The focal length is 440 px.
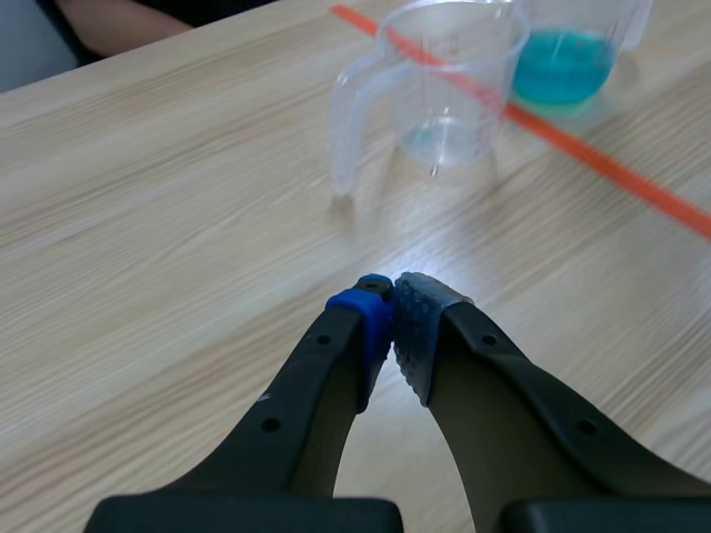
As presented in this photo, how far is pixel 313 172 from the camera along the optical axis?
327 mm

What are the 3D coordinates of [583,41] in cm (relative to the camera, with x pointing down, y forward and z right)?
(-17.9, 33.0, 17.1)

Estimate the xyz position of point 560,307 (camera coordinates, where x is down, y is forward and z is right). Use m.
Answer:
(0.018, 0.243, 0.112)

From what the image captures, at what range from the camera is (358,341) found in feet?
0.324

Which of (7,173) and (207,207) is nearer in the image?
(207,207)

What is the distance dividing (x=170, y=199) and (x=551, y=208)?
26.9 cm

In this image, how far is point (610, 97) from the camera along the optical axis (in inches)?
14.00

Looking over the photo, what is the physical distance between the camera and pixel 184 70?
438mm

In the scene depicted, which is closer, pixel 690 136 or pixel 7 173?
pixel 690 136

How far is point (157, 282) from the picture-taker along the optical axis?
27.5 cm

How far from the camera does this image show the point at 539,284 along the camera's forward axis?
0.829ft

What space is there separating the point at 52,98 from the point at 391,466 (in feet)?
1.530

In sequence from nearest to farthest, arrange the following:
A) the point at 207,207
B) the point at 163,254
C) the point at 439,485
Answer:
1. the point at 439,485
2. the point at 163,254
3. the point at 207,207

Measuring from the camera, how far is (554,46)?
333 millimetres

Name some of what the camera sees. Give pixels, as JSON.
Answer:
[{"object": "clear cup", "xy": [450, 84]}]

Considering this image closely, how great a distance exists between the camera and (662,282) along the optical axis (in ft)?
0.812

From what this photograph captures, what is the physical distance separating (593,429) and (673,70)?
0.436 meters

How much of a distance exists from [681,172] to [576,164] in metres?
0.069
